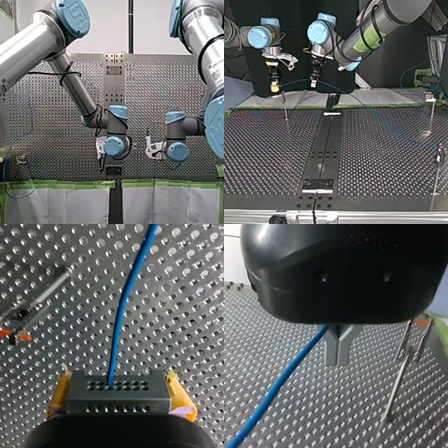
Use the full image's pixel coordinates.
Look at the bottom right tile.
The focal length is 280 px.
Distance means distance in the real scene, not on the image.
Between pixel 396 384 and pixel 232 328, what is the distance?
1.185 feet

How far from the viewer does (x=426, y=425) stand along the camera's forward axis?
1.439ft

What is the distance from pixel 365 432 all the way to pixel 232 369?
243 millimetres

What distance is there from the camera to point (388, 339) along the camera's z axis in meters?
0.662

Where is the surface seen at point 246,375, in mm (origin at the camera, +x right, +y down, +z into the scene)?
(-150, 67, 466)

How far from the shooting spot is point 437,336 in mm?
718

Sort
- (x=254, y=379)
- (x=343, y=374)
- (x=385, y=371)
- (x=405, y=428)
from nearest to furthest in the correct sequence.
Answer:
(x=405, y=428) < (x=254, y=379) < (x=343, y=374) < (x=385, y=371)

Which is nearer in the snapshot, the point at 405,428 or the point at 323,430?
the point at 323,430

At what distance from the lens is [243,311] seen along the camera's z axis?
66.2cm

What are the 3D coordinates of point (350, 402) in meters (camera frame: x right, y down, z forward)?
(0.023, 0.106, 0.451)

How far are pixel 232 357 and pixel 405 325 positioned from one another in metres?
0.444

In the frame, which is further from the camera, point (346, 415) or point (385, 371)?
point (385, 371)

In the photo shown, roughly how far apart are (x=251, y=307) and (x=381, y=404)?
405 millimetres

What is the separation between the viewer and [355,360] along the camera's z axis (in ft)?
1.840

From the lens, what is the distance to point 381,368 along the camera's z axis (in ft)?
1.821

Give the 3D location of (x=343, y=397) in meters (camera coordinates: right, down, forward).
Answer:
(0.013, 0.099, 0.459)

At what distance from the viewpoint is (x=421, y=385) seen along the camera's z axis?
52.3 centimetres

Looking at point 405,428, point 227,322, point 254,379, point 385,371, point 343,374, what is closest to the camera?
point 405,428

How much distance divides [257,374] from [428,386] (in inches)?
12.11

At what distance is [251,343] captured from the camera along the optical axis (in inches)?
21.70

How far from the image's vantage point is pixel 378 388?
49.5cm

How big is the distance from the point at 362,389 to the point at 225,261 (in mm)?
992

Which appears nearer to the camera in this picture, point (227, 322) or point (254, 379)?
point (254, 379)
